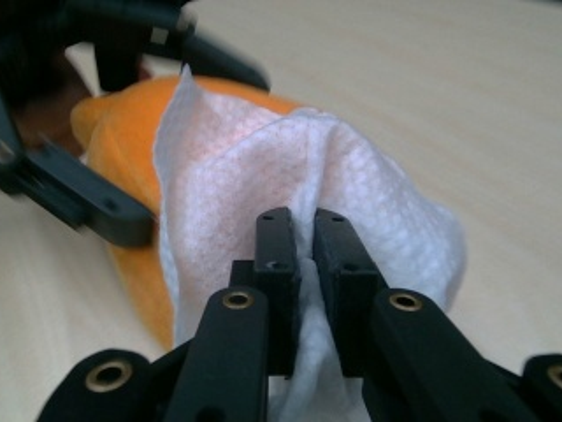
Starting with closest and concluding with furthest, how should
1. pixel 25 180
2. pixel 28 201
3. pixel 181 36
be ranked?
pixel 25 180
pixel 181 36
pixel 28 201

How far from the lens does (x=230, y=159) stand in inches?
4.46

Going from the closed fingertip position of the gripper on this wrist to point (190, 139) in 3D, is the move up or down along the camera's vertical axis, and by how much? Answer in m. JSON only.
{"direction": "up", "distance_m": 0.030}

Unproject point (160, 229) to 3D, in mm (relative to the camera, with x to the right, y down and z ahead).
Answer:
(-36, 5, 111)

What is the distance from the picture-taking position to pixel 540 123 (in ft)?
0.923

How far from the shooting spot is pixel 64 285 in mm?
213

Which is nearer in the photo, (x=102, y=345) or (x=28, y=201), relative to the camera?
(x=102, y=345)

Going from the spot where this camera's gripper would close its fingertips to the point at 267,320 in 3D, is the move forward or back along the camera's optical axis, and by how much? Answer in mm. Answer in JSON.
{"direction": "back", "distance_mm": 49}

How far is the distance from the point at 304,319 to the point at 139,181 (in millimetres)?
66

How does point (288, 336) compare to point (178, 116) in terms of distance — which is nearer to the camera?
point (288, 336)

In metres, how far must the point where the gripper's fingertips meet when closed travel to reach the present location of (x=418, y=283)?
0.040

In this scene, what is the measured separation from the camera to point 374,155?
130 mm

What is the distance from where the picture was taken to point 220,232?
111 mm

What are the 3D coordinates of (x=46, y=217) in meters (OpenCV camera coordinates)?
(-0.160, 0.004, 0.252)

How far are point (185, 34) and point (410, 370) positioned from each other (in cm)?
14.8

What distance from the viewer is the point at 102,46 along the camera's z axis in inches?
6.15

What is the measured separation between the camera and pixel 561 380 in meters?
0.054

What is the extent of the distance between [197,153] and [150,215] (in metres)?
0.032

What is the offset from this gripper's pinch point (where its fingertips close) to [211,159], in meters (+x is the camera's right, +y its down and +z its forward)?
(-0.025, -0.023, 0.007)

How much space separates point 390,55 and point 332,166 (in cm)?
28.6

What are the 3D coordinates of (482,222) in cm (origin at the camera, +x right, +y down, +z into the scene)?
(11.5, 0.7, 22.5)

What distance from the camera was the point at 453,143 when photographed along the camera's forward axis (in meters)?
0.273

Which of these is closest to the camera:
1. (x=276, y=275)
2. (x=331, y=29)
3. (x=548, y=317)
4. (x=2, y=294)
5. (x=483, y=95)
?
(x=276, y=275)

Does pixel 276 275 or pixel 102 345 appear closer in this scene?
pixel 276 275

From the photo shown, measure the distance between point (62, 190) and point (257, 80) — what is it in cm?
9.3

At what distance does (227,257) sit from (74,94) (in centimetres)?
12.1

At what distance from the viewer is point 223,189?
112 mm
